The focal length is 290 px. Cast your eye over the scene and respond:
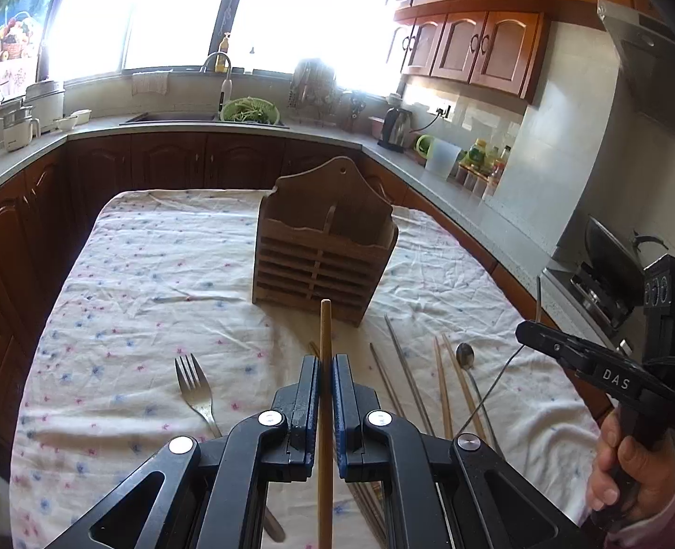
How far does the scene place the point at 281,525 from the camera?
16.2 centimetres

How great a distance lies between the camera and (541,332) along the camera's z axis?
0.586 ft

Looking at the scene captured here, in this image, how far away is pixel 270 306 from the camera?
1.189ft

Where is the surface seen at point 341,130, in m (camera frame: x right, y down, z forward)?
(0.029, -0.848, 1.558)

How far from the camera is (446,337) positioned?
404mm

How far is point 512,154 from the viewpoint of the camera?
904 millimetres

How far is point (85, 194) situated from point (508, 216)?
1.86 m

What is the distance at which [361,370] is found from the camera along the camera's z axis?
0.32 metres

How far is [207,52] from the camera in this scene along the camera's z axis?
132.1 centimetres

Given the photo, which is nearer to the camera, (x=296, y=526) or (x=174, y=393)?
(x=296, y=526)

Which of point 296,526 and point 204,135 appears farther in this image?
point 204,135

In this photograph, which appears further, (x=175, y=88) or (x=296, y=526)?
(x=175, y=88)

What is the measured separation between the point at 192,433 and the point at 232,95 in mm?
1778

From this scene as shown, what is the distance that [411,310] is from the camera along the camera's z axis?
432 millimetres

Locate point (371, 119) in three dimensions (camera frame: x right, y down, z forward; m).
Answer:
(0.223, -0.971, 1.631)

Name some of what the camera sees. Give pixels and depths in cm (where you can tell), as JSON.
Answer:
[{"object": "cloth-covered table", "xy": [148, 272], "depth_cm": 34.6}, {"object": "single wooden chopstick", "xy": [325, 441]}, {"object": "wooden utensil holder", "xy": [325, 258], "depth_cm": 32.1}]

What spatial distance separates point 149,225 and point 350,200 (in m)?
0.36

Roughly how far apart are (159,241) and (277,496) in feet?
1.34
